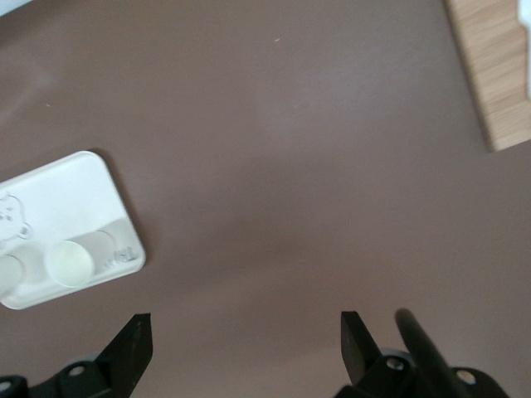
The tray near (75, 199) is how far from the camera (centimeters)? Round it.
55cm
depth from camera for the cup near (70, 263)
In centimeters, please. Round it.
47cm
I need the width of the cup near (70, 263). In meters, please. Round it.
0.07m
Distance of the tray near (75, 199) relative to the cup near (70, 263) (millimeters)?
125mm
